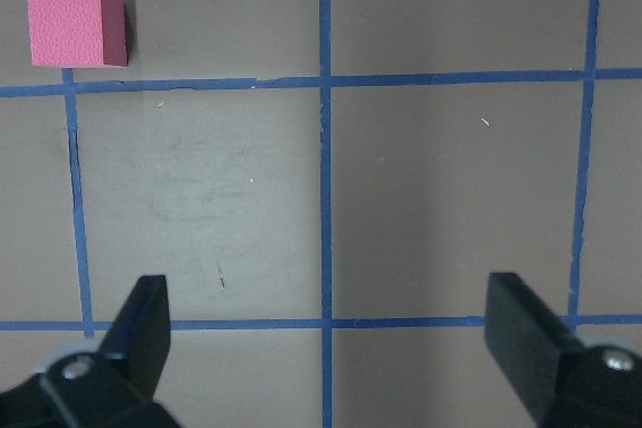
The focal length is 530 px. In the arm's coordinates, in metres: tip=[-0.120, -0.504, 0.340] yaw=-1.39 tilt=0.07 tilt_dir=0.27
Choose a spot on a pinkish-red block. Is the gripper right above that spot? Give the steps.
Pinkish-red block: at (77, 25)
Spot straight below the gripper: (312, 146)
Error right in the picture ≈ -0.190 m
Error up in the picture ≈ 0.110 m
Picture right, in the arm's axes = (cos(yaw), sin(yaw)) = (cos(-1.39), sin(-1.39)) = (0.180, -0.984)
Picture up, in the arm's axes = (-sin(yaw), cos(yaw)) = (0.984, 0.180)
Move = error right × picture right + error up × picture up = -0.190 × (0.180, -0.984) + 0.110 × (0.984, 0.180) = (0.074, 0.207) m
Target = tip + move = (-0.120, -0.504) + (0.074, 0.207) = (-0.046, -0.297) m
Distance to move = √(0.074² + 0.207²) = 0.220 m
Lined up (within 0.02 m)? 0.220 ≥ 0.02, so no
